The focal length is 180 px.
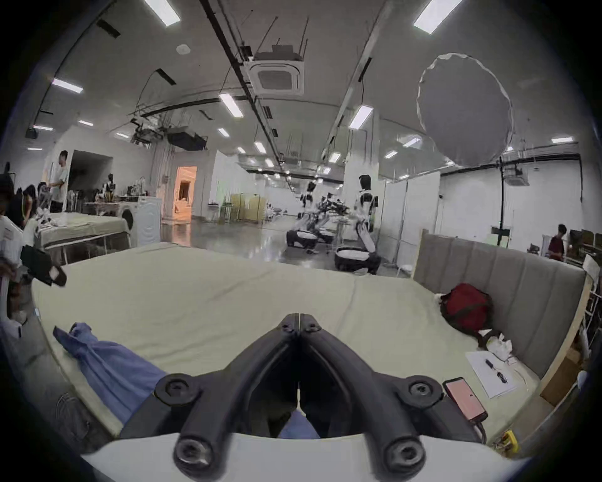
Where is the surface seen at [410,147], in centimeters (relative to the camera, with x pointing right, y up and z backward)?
(496.6, 424.2, -638.7)

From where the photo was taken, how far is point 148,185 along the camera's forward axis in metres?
5.42

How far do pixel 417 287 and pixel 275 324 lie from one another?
0.93m

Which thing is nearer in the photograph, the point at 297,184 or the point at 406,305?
the point at 406,305

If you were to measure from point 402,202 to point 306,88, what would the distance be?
479.3cm

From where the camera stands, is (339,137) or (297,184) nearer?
(339,137)

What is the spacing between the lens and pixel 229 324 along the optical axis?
17.88 inches

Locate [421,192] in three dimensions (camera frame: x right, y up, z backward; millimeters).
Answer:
(2033, 820, -2500)

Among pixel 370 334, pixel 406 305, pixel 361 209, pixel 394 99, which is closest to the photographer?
pixel 370 334

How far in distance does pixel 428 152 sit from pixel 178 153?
11.37 meters

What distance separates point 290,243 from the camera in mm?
4008

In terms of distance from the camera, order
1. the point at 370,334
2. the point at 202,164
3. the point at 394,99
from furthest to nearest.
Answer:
the point at 202,164 → the point at 394,99 → the point at 370,334

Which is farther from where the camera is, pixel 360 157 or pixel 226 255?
pixel 360 157

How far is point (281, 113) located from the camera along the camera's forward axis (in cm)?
615.1

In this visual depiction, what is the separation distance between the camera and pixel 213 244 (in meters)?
3.52

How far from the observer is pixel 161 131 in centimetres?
463.1

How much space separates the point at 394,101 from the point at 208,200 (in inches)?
303.20

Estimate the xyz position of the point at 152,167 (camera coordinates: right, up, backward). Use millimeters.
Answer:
(-6262, 3123, -5332)

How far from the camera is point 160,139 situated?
201.45 inches

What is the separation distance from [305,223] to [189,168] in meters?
6.03

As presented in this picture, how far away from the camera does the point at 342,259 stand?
258.4 cm

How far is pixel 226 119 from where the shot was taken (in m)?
6.18

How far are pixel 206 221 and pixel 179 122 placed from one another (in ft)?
15.09
